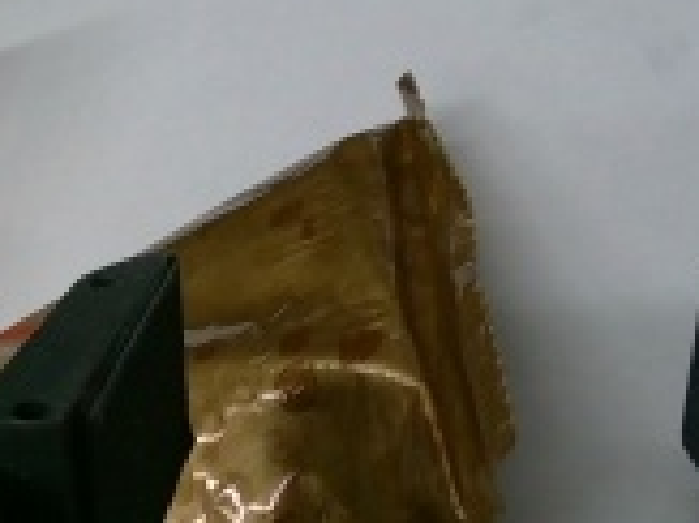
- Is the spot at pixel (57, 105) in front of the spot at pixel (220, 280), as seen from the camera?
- no
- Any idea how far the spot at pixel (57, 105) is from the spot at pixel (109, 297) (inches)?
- Roughly 7.2 in in a straight line.
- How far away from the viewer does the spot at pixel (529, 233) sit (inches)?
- About 5.9 in.
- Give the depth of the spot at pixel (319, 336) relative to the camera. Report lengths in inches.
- Roughly 4.6 in from the viewpoint.
